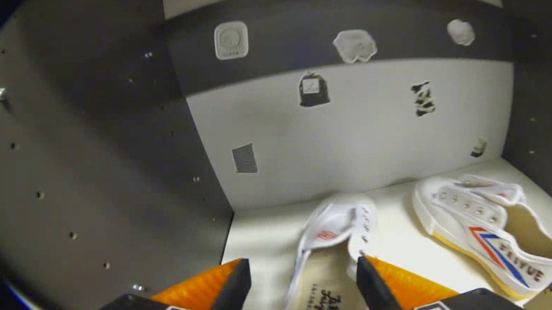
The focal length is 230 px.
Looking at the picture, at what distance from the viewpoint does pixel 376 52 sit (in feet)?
0.668

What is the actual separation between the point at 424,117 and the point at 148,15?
340 mm

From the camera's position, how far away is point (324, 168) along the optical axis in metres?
0.277

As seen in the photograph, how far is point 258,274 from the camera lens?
21.5cm

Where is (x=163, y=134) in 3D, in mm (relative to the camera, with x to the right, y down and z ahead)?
(-103, -21, 187)

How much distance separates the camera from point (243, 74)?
0.225m

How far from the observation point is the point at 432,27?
178mm

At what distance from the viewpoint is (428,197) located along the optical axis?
0.212m

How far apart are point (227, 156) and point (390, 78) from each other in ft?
0.712

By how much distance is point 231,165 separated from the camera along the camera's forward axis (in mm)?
280

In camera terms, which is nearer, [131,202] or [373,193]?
[131,202]

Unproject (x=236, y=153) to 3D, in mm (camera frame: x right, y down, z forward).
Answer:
(-48, -2, 271)

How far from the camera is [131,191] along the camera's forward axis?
131mm

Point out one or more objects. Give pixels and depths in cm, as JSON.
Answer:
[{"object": "shelf", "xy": [257, 231], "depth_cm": 27.8}]

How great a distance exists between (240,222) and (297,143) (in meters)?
0.149

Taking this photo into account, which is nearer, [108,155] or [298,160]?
[108,155]

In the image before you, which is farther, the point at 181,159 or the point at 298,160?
the point at 298,160

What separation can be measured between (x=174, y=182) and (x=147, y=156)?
0.144 feet
